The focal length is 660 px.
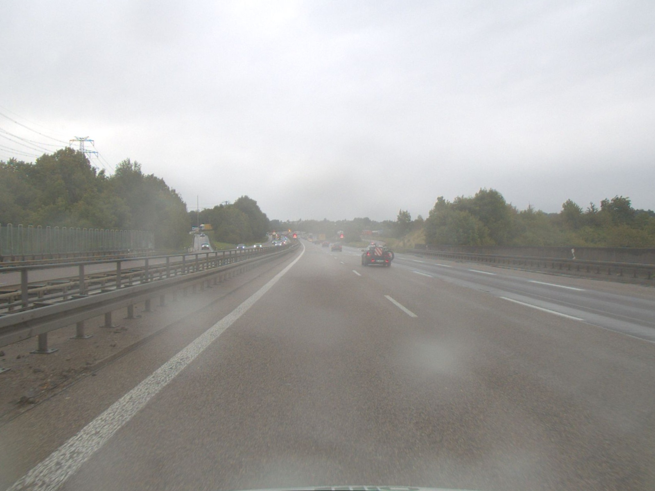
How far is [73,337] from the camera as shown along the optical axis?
10.2 metres

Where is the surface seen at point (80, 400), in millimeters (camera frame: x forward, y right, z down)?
(6620, -2469, 1477)

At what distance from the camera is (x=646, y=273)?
3142cm

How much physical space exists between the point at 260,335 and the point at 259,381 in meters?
3.94

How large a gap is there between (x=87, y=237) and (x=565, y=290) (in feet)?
197

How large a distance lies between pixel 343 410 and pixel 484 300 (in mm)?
14289

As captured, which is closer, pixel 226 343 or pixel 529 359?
pixel 529 359

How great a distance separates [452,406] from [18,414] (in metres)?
4.02

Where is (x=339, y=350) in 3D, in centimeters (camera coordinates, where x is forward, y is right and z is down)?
(1004, 18, 152)

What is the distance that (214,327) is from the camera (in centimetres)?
1243

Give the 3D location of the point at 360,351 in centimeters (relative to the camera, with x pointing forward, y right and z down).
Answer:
(982, 49, 150)

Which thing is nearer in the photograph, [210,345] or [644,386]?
[644,386]

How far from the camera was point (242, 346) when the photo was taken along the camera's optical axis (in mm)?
10310

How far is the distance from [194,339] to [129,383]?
350 centimetres

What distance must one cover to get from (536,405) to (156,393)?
3.89 meters

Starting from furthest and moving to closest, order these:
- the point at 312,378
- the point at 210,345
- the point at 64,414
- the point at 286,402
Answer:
1. the point at 210,345
2. the point at 312,378
3. the point at 286,402
4. the point at 64,414

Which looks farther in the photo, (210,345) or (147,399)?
(210,345)

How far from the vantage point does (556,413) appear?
6251 millimetres

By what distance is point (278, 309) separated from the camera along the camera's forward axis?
16.5m

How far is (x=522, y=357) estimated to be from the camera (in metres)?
9.60

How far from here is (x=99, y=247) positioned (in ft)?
253

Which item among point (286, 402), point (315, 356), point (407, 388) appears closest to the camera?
point (286, 402)

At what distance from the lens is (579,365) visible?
8916 millimetres
